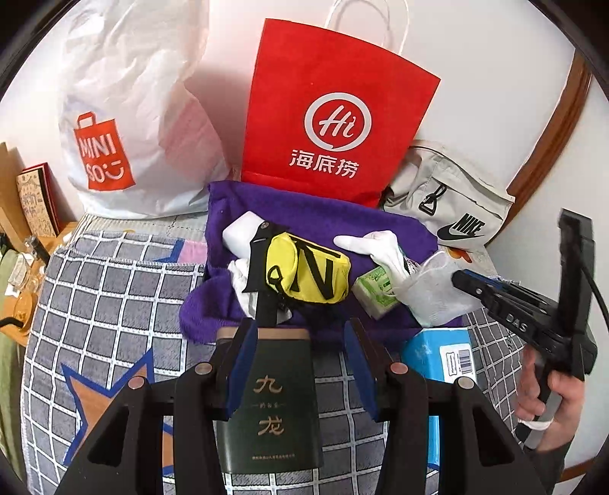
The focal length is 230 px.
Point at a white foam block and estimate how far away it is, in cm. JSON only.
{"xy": [242, 234], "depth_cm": 26.4}
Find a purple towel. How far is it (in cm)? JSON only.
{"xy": [324, 225], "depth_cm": 35.0}
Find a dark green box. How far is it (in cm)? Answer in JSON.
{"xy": [268, 404], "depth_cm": 14.8}
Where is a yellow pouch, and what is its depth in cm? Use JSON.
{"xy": [308, 272], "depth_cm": 25.9}
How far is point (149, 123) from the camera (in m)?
0.153
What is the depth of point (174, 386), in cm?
6.5
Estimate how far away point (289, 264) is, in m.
0.228
